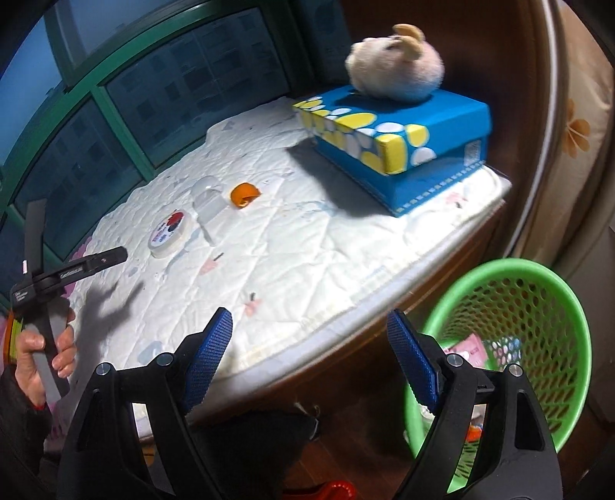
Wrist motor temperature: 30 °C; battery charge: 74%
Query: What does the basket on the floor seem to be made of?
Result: It seems to be made of plastic.
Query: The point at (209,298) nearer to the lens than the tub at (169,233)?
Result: Yes
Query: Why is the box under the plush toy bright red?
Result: The box under the plush toy is actually blue, with a yellow panel of spots along one side.
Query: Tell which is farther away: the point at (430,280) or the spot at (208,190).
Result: The spot at (208,190)
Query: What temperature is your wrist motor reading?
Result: My wrist motor is reading 30 °C.
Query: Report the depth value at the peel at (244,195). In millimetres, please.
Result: 314 millimeters
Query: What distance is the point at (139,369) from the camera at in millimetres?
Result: 61 millimeters
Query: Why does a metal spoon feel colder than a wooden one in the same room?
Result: Metal conducts heat away from your hand faster than wood does, so it feels colder even at the same temperature.
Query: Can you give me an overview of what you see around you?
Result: I see a wide window ledge covered by a pale quilted mat, with a few small items and a box with a soft toy on top. A basket holding some scraps stands on the floor beside the ledge. At the left edge, a person's hand is holding a dark device.
